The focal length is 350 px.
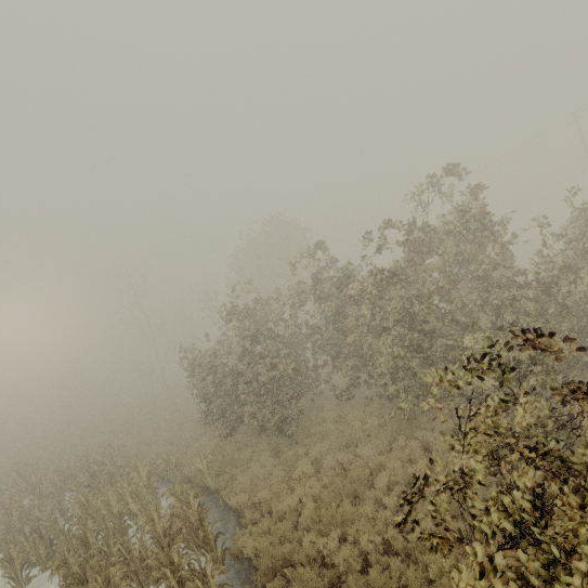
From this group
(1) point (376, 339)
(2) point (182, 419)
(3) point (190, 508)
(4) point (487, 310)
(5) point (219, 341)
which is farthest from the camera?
(2) point (182, 419)

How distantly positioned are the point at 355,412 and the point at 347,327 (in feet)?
10.6

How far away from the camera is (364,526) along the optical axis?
740cm

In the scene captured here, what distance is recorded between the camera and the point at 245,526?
9.79 metres

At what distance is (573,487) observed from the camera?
2221 mm

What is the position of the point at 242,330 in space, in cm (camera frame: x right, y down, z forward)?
(-293, 210, 1933)

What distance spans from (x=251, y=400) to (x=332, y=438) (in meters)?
3.65

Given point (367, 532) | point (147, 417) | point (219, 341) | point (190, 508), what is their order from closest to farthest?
point (367, 532) < point (190, 508) < point (219, 341) < point (147, 417)

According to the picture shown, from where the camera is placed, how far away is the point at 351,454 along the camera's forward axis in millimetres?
11501

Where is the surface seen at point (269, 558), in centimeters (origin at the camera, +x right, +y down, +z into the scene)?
(-55, 581, 756)

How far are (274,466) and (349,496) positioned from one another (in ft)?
12.6

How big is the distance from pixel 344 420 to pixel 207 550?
279 inches

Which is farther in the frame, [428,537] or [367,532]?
[367,532]

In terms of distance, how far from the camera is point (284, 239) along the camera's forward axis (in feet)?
112

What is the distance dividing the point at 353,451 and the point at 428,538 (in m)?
9.20

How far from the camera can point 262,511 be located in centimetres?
1013

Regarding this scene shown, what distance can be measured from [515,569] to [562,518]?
45 cm

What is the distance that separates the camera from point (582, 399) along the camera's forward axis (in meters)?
2.85

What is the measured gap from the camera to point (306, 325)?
49.9 ft

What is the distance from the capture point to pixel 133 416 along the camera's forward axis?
1237 inches

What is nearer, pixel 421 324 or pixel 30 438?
pixel 421 324

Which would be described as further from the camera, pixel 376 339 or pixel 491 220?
pixel 376 339
